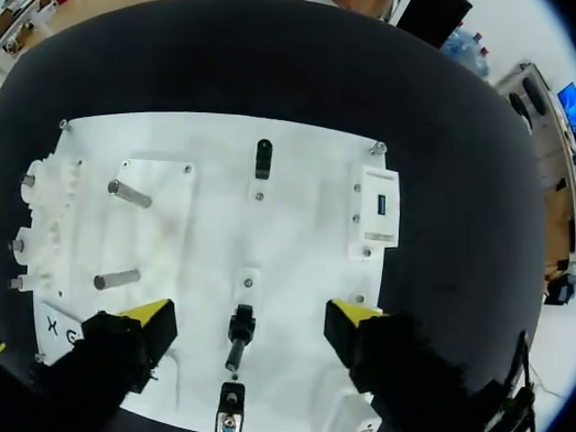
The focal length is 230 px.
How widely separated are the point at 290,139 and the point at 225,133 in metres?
0.05

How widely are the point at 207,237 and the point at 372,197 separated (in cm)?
10.7

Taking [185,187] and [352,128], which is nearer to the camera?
[185,187]

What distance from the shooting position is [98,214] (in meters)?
0.13

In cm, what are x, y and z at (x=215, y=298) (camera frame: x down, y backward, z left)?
(5.3, -13.7, 4.5)

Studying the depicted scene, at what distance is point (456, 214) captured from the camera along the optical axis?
0.605 ft

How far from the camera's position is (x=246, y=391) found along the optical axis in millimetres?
129

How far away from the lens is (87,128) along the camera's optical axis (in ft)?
0.46

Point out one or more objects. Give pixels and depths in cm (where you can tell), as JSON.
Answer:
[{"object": "blue port", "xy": [381, 203], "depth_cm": 13.9}, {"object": "black-and-silver connector", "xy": [228, 428]}, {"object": "short black cable plug", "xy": [240, 342]}]

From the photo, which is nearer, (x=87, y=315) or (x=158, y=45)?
(x=87, y=315)

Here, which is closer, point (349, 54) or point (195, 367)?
point (195, 367)

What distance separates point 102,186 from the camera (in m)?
0.14

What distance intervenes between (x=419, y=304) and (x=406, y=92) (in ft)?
0.67

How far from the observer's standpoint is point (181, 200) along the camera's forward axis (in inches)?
5.49

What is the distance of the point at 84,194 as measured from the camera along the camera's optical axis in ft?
0.43

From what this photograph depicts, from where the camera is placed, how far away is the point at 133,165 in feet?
0.45

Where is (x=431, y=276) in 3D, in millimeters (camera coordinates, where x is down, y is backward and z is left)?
(50, -171, -126)

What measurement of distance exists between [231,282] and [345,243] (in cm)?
7.9
